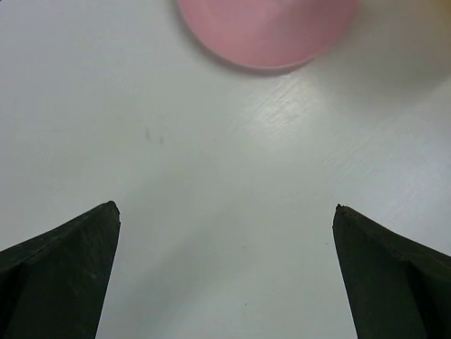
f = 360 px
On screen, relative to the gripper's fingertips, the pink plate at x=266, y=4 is higher.
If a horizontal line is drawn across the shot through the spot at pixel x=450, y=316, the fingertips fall above it.
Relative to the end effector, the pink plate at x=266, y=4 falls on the right.
